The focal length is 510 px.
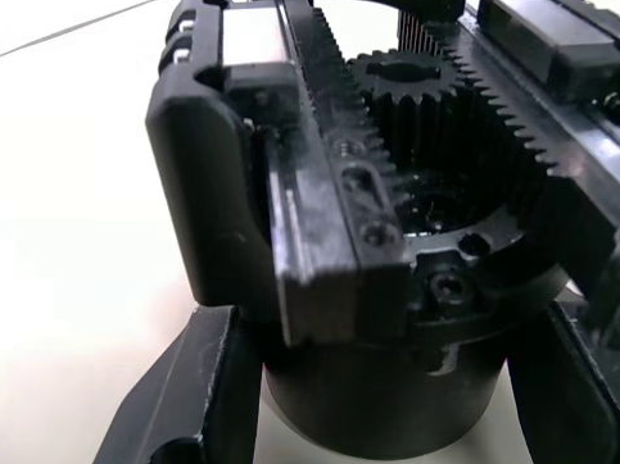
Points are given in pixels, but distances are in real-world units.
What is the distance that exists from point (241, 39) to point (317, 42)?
1.2 cm

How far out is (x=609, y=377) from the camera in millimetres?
60

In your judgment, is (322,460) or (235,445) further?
(322,460)

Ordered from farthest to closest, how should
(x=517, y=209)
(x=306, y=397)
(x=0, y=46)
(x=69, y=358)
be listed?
1. (x=0, y=46)
2. (x=69, y=358)
3. (x=306, y=397)
4. (x=517, y=209)

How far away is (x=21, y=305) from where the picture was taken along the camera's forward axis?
4.81 inches

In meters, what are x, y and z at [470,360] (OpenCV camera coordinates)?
(0.023, 0.018, 0.070)

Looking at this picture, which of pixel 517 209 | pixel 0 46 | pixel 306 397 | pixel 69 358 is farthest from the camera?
pixel 0 46

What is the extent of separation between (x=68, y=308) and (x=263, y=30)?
0.09 meters

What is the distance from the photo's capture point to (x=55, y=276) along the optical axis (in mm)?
129

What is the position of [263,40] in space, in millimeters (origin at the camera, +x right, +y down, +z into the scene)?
(-6, -24, 66)

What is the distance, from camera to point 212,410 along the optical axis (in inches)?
2.39

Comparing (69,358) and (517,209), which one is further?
(69,358)

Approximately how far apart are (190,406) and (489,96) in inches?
2.09

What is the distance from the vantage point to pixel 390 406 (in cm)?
7.5

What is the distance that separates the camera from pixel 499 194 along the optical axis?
0.06 meters

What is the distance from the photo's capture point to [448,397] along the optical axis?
0.246 feet

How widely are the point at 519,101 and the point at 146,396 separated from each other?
0.06 metres

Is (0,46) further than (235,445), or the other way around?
(0,46)

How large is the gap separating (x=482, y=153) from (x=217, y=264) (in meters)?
0.04

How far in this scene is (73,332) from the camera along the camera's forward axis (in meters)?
0.12

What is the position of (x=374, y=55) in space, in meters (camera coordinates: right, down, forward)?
(0.010, -0.026, 0.076)

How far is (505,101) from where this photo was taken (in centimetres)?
6.2

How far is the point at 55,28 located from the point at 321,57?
9.10 inches
